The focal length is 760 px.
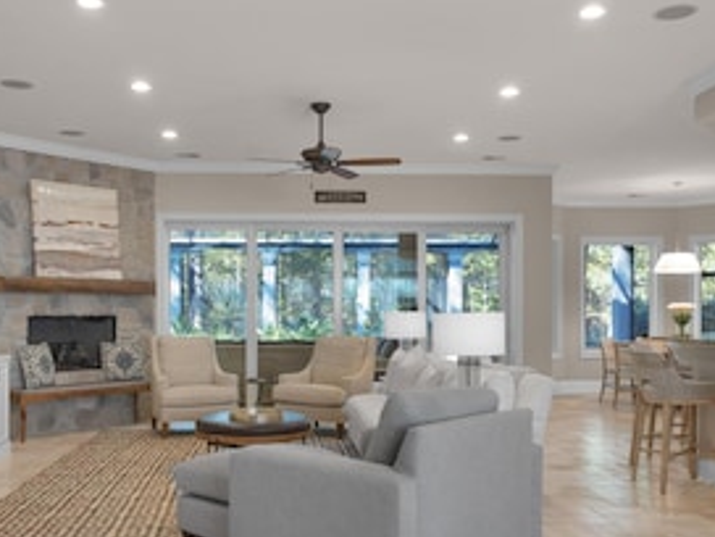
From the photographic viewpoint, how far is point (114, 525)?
405 cm

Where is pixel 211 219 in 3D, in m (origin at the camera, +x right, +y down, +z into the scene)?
(-1.61, -0.52, 8.28)

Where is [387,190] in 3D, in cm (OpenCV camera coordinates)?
(31, -84, 850)

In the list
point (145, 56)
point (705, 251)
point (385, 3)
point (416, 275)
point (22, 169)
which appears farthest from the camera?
point (705, 251)

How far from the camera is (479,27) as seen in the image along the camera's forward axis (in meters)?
4.57

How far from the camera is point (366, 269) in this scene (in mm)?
8745

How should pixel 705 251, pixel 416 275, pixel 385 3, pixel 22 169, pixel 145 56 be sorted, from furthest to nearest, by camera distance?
pixel 705 251 > pixel 416 275 > pixel 22 169 > pixel 145 56 > pixel 385 3

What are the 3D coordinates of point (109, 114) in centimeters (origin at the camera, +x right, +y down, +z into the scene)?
(-207, -126, 630)

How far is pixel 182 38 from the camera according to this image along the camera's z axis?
4616mm

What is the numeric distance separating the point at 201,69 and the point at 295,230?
3.49 m

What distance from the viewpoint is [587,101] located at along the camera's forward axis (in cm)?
618

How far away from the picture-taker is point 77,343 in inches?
294

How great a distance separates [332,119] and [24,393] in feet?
11.9

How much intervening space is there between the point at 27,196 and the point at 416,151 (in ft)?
12.6

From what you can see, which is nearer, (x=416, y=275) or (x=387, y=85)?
(x=387, y=85)

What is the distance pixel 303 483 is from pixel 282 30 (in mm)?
2714

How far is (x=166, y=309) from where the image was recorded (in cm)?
818

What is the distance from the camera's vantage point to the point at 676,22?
455 cm

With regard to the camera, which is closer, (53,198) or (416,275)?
(53,198)

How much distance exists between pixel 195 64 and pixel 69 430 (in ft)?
13.1

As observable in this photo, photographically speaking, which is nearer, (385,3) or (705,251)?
(385,3)

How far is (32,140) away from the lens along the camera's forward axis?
23.3 ft

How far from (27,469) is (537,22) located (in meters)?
4.66
